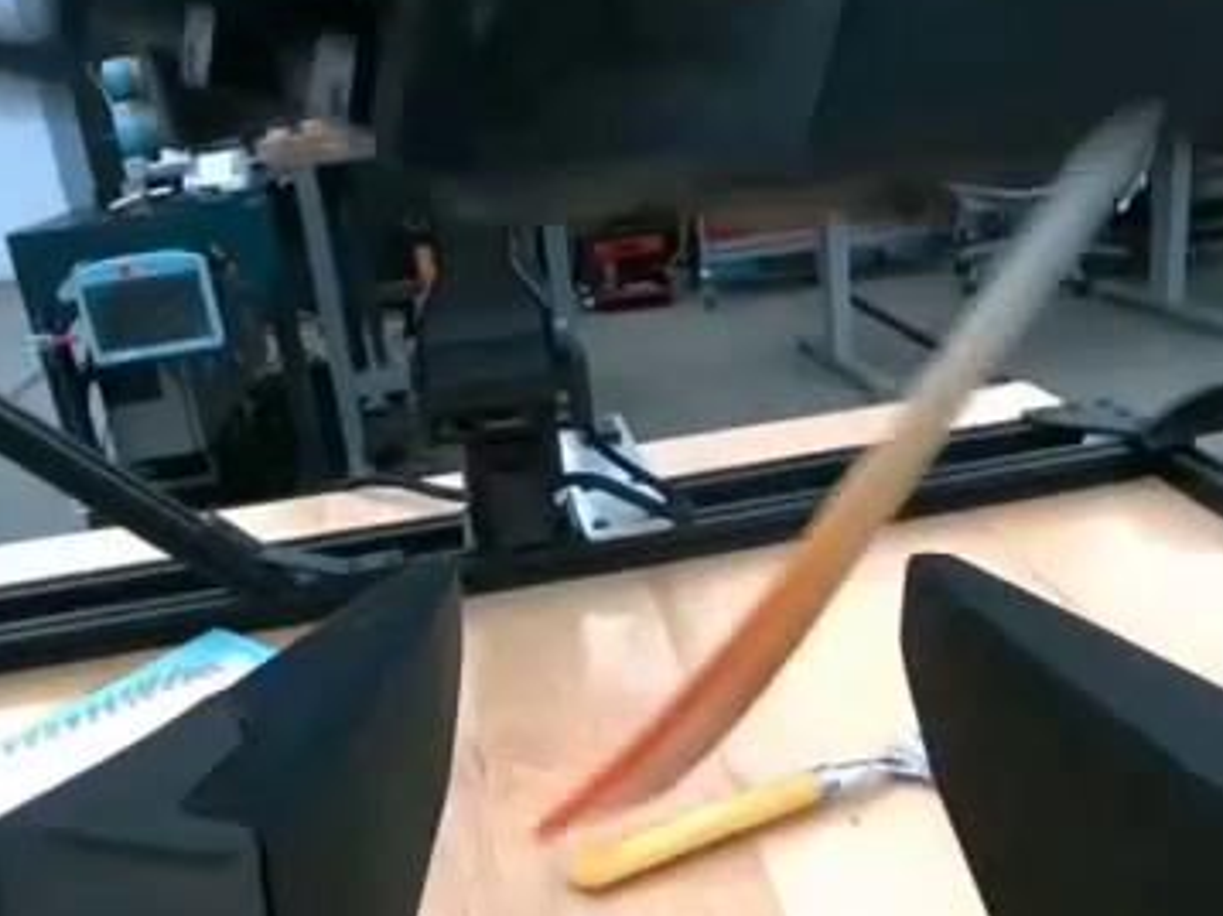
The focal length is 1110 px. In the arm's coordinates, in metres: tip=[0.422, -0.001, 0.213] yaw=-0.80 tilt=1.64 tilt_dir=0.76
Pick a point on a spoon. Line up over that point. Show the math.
Spoon: at (746, 808)
Spot straight below the gripper: below the picture
Gap right in the picture ≈ 0.025 m
Gap up in the picture ≈ 0.239 m
Picture right, in the arm's axes = (cos(yaw), sin(yaw)) = (cos(-0.80), sin(-0.80)) = (0.697, -0.717)
Picture up, in the arm's axes = (-sin(yaw), cos(yaw)) = (0.717, 0.697)
Move = gap right × picture right + gap up × picture up = 0.025 × (0.697, -0.717) + 0.239 × (0.717, 0.697) = (0.189, 0.149) m
New position = tip + move = (0.422, -0.001) + (0.189, 0.149) = (0.611, 0.148) m
Distance to move = √(0.189² + 0.149²) = 0.241 m
Lined up before the move (within 0.02 m)? 0.241 ≥ 0.02, so no
